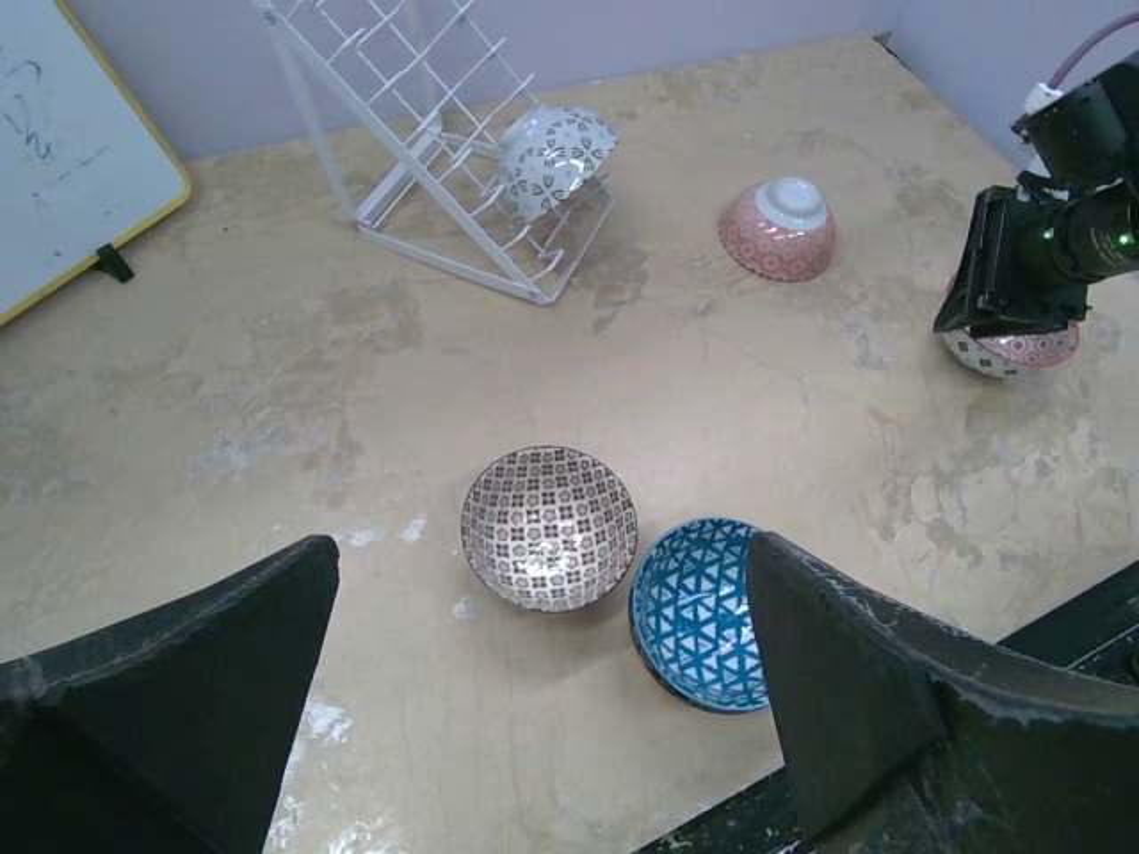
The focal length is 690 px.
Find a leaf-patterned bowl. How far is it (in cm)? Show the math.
Location: (556, 146)
Opposite edges: (500, 194), (595, 114)
Span in pixels = sqrt((595 - 500)^2 + (194 - 114)^2) = 124 px
True span: about 9.8 cm
Distance from the camera = focal length * true span / span in pixels = 690 * 9.8 / 124 = 54.5 cm
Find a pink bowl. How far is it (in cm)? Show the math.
Location: (776, 230)
Opposite edges: (719, 230), (835, 230)
Span in pixels = 835 - 719 = 116 px
True span: about 10.8 cm
Distance from the camera = focal length * true span / span in pixels = 690 * 10.8 / 116 = 64.2 cm
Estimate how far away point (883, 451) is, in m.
0.578
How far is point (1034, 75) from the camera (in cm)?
78.9
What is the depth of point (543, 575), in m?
0.472
